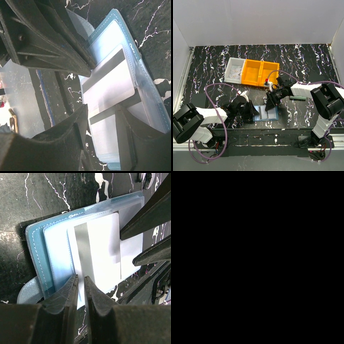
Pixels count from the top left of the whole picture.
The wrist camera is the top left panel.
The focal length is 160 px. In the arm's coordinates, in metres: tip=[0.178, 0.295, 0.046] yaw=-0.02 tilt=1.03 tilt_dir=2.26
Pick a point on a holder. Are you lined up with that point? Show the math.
Holder: at (152, 96)
Spot straight below the gripper: (110, 101)
Error right in the picture: about 0.044 m
Error up in the picture: about 0.012 m
Picture right, in the arm's axes = (cos(yaw), sin(yaw)) = (cos(-0.02), sin(-0.02)) = (1.000, -0.020)
Picture up, in the arm's axes = (-sin(yaw), cos(yaw)) = (0.020, 1.000)
Move = error right * picture right + error up * picture up = 0.044 * (1.000, -0.020) + 0.012 * (0.020, 1.000) = (0.044, 0.011) m
New position = tip + move = (0.178, 0.295) + (0.044, 0.011) = (0.222, 0.306) m
Length of the move = sqrt(0.044^2 + 0.011^2) = 0.045 m
Lined up (within 0.02 m)? 0.045 >= 0.02, so no
